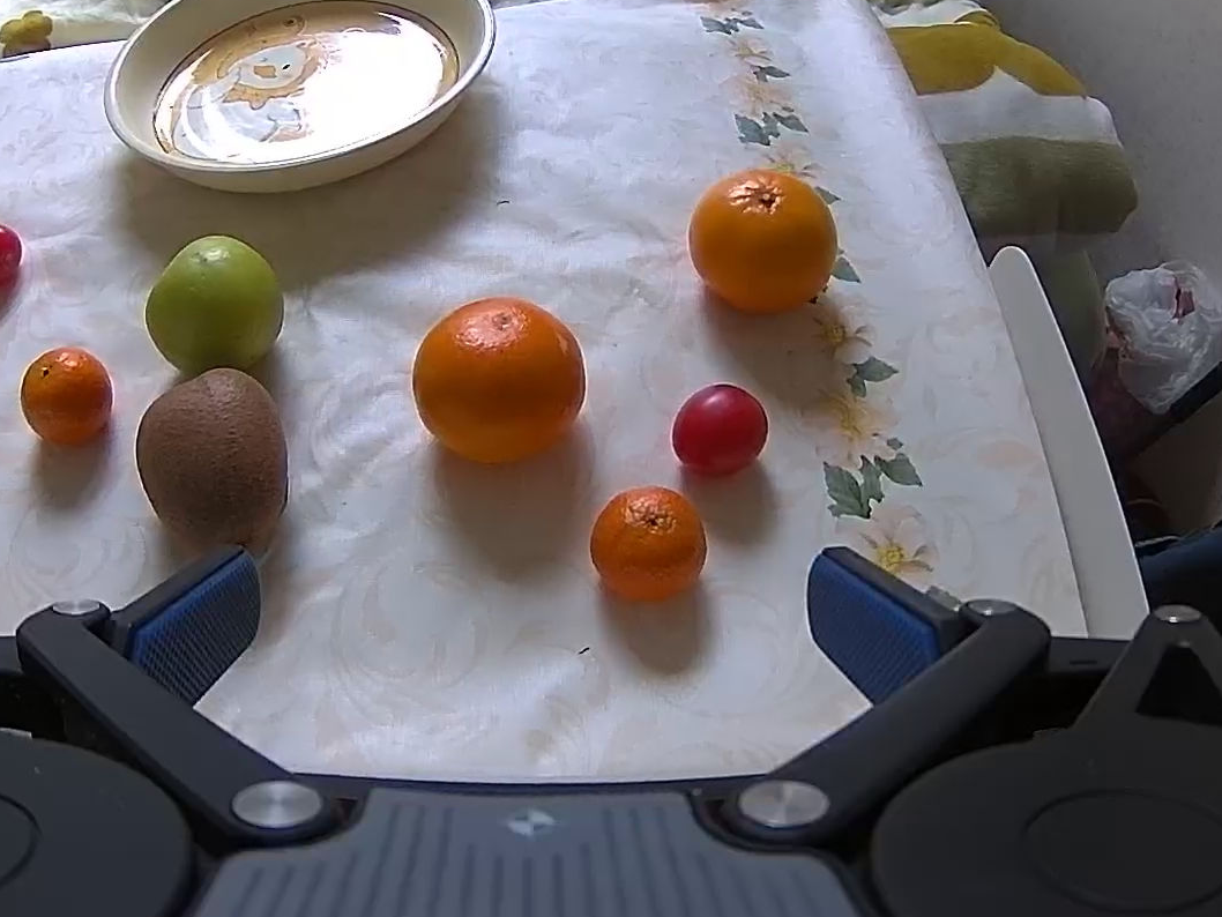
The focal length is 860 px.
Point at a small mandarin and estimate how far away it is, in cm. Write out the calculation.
Location: (647, 543)
Endpoints: (589, 545), (706, 545)
Size in pixels = 706 - 589 = 117 px
Real size: about 3.5 cm
Distance = focal length * real size / size in pixels = 860 * 3.5 / 117 = 25.7 cm
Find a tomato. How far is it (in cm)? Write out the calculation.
Location: (717, 429)
Endpoints: (674, 453), (763, 408)
Size in pixels = sqrt((763 - 674)^2 + (453 - 408)^2) = 100 px
Real size: about 3.3 cm
Distance = focal length * real size / size in pixels = 860 * 3.3 / 100 = 28.4 cm
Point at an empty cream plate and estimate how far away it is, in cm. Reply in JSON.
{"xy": [298, 67], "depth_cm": 41.9}
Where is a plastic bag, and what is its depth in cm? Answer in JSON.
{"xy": [1168, 335], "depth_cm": 63.6}
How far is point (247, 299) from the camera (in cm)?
28.9
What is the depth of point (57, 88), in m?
0.43
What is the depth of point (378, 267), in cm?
34.2
